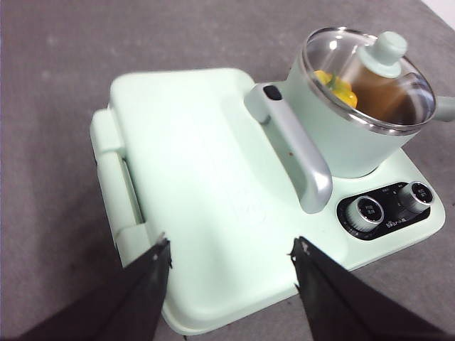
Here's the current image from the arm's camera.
hand move to the lid at (392, 103)	Right: 7 in; up: 0 in; forward: 11 in
